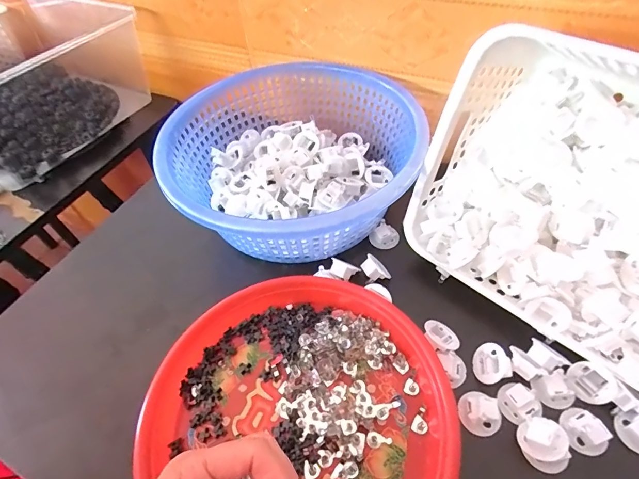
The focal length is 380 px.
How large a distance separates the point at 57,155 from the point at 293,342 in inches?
17.36

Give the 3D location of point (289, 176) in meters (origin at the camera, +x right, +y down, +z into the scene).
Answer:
(-0.034, -0.072, 0.427)

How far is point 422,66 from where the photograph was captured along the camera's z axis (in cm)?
43.5

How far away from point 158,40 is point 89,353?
45.4cm

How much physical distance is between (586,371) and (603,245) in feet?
0.340

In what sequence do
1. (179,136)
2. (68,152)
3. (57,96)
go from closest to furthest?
(179,136) → (68,152) → (57,96)

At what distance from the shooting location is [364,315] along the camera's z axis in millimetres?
359

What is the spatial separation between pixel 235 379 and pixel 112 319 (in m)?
0.149

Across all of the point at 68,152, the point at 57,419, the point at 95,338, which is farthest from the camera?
the point at 68,152

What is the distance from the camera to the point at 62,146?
0.531 metres

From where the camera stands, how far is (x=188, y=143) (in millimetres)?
436

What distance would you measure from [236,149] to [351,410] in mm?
332

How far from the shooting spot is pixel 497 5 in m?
0.364

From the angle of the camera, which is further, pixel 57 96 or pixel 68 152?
pixel 57 96

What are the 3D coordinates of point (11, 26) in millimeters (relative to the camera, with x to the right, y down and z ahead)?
(-543, -375, 662)

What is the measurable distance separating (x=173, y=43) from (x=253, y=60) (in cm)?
13.2

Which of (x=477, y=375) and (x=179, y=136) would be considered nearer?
(x=477, y=375)

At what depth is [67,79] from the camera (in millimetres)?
618

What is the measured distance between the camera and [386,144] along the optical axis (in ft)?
1.536

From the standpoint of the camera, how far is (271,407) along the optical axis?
0.316 m

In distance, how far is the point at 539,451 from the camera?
27.7 cm

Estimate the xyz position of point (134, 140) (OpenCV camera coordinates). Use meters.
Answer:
(-0.285, -0.153, 0.579)

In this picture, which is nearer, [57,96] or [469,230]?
[469,230]
